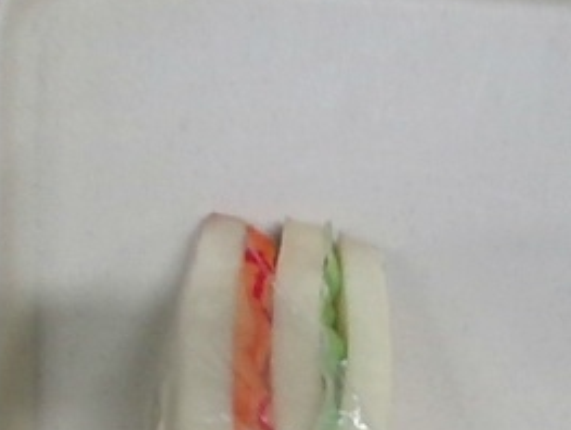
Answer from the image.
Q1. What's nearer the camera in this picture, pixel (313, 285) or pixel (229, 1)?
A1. pixel (313, 285)

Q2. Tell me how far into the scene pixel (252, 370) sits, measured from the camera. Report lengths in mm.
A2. 181 mm

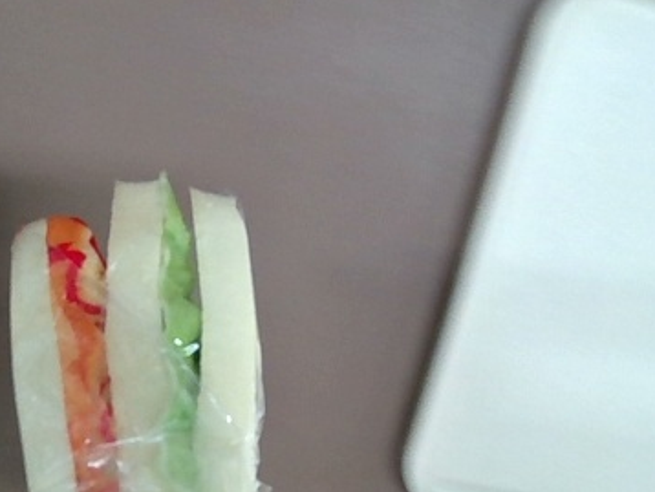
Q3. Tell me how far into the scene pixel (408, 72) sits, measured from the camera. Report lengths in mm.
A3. 325 mm

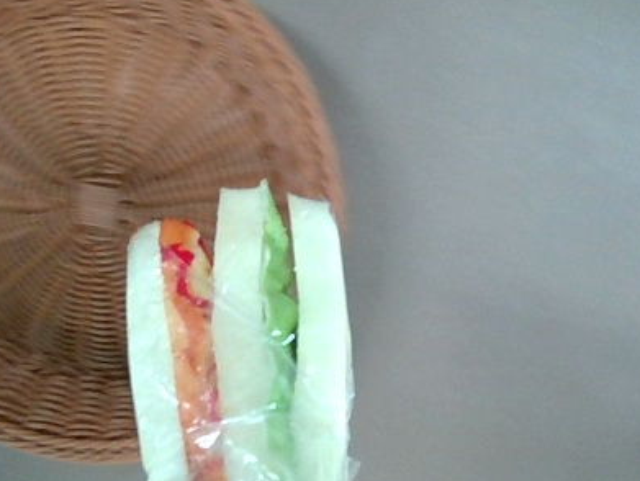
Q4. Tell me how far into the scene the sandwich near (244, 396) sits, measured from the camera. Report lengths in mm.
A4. 115 mm

